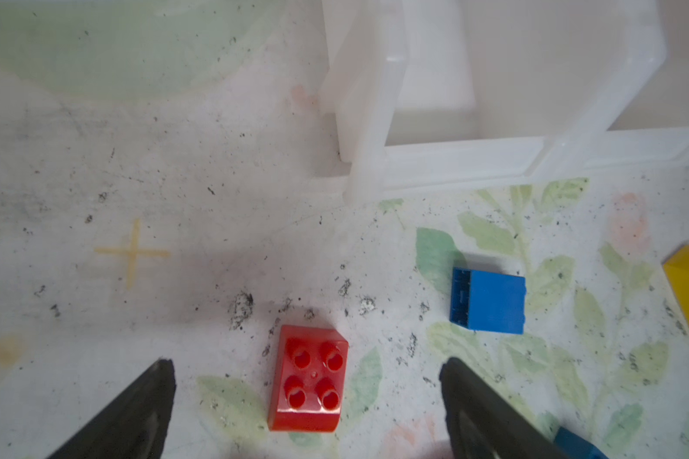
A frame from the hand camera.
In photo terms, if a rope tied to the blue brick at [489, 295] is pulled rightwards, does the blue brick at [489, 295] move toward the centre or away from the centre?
Away from the centre
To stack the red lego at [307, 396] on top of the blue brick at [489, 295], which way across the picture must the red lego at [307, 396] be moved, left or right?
Right
